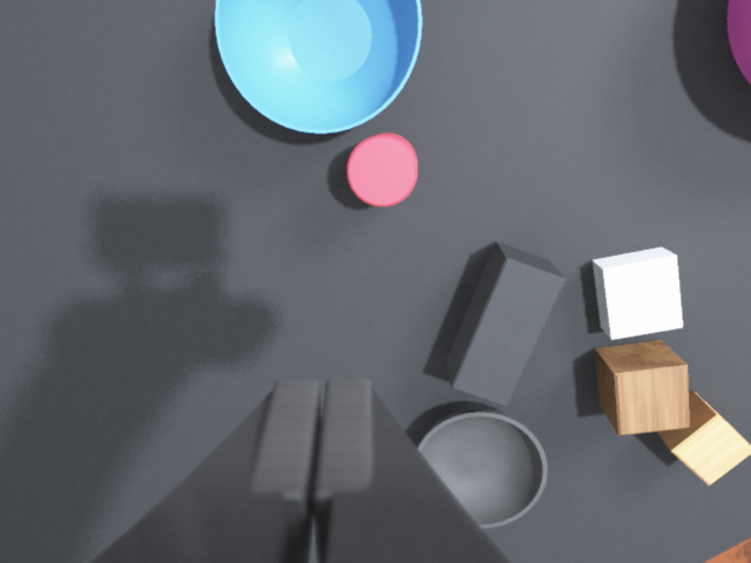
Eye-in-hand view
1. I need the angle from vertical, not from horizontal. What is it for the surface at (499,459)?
90°
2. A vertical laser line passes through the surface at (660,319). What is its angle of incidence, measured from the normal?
0°
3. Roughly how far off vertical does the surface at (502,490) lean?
45°
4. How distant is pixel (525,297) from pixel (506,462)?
14.2 cm
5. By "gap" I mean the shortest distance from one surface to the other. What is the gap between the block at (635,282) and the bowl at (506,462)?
7.8 cm
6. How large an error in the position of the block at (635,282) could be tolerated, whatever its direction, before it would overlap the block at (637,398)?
1.4 cm
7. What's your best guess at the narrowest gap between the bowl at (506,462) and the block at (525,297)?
1.4 cm
